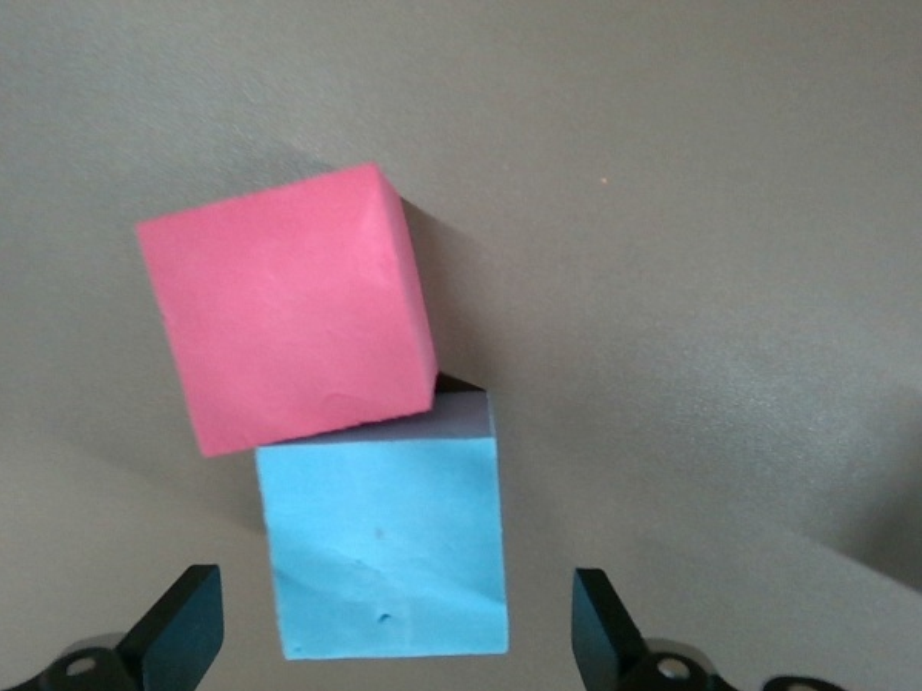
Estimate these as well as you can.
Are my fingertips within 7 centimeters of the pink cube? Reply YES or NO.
NO.
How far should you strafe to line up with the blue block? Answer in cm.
left 0.2
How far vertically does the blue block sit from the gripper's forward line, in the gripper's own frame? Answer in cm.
up 2.9
